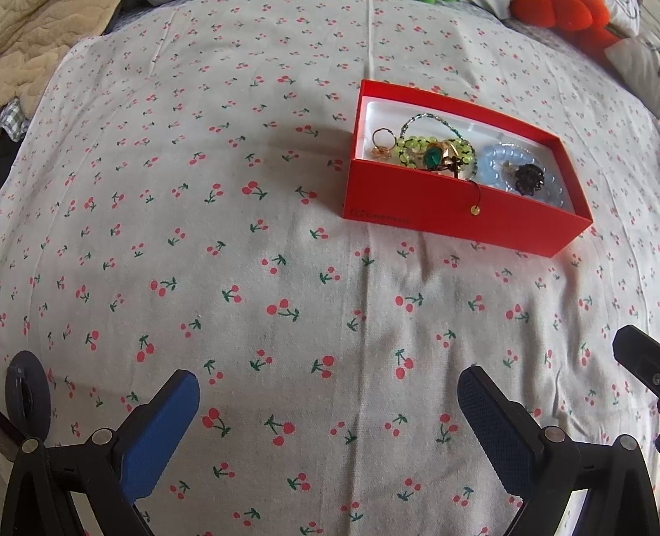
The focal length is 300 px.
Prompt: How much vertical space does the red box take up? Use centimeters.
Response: 4.8 cm

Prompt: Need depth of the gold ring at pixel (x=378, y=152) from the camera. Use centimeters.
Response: 18.1 cm

